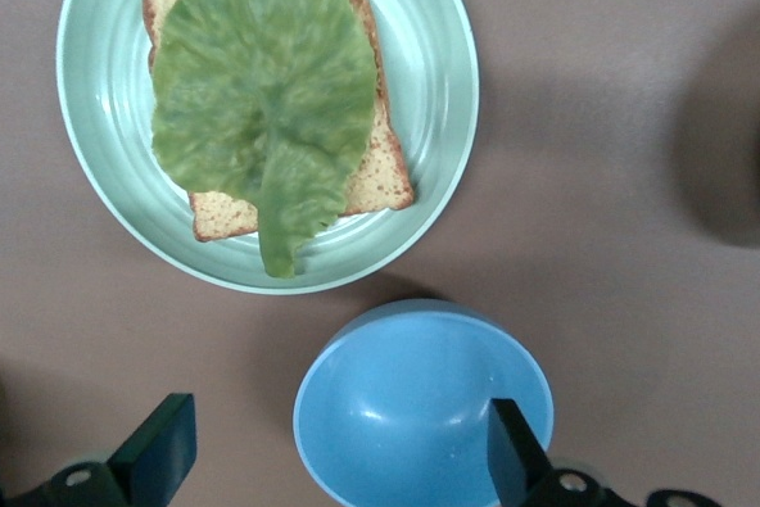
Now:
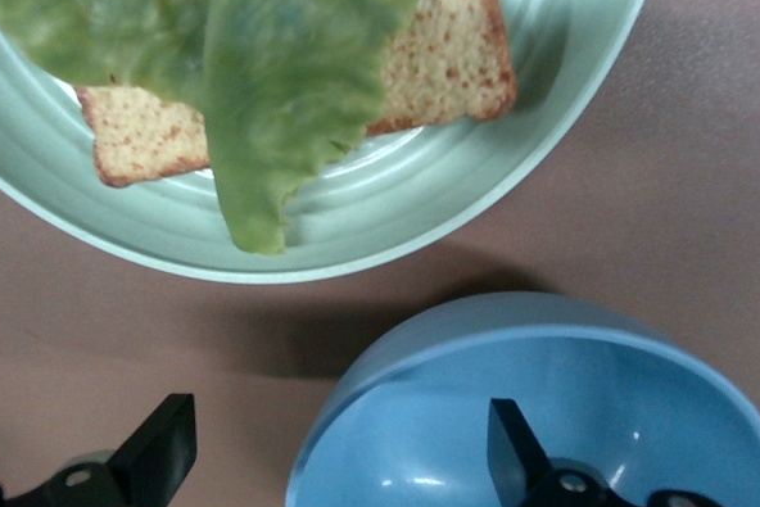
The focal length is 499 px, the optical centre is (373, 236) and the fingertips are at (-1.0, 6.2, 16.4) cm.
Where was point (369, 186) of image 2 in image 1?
[341, 241]
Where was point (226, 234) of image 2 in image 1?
[262, 267]
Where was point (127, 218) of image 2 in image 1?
[206, 259]
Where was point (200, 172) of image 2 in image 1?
[250, 234]
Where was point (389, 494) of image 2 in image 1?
[353, 420]
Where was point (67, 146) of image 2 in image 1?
[178, 223]
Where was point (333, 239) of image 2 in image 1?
[321, 270]
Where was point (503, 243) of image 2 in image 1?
[412, 272]
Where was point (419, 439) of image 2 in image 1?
[369, 386]
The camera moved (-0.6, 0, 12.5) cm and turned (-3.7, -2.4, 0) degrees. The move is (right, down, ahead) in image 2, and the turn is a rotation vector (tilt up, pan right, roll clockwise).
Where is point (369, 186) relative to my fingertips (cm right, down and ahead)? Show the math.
Same point in image 1: (341, 241)
Lens distortion: small
With the camera's turn undone = (341, 241) rotated by (3.7, 2.4, 0) degrees = (362, 209)
Shift in y = 209 − 186 = 23 px
Pixels from centre = 209 − 236 = -27 px
Depth = (focal length × move down − pixels from centre × move ahead) / shift = (499 × 0 − (-27) × 12.5) / 23 = (0 − (-337.5)) / 23 = 337.5 / 23 = 14.7 cm
Right of the camera = (x − centre x) × depth / focal length = (369 − 373) × 14.7 / 499 = -0.1 cm
Down from the camera = (y − centre y) × depth / focal length = (186 − 236) × 14.7 / 499 = -1.5 cm
From the fingertips = (right, down, depth) − fingertips = (-0.1, -1.5, 14.7) − (-1.0, 6.2, 16.4) = (0.9, -7.7, -1.7) cm
Is that point where the fingertips would close? no
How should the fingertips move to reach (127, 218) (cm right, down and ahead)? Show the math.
Same point in image 1: (206, 259)
Lens distortion: small
With the camera's turn undone = (206, 259) rotated by (3.7, 2.4, 0) degrees = (229, 227)
Shift in x = 229 − 127 = 102 px
Pixels from centre = 229 − 373 = -144 px
Depth = (focal length × move right − pixels from centre × move ahead) / shift = (499 × (-0.6) − (-144) × 12.5) / 102 = (-299.4 − (-1800)) / 102 = 1500.6 / 102 = 14.7 cm
Right of the camera = (x − centre x) × depth / focal length = (127 − 373) × 14.7 / 499 = -7.2 cm
Down from the camera = (y − centre y) × depth / focal length = (218 − 236) × 14.7 / 499 = -0.5 cm
From the fingertips = (right, down, depth) − fingertips = (-7.2, -0.5, 14.7) − (-1.0, 6.2, 16.4) = (-6.2, -6.7, -1.7) cm
Is that point where the fingertips would close? no
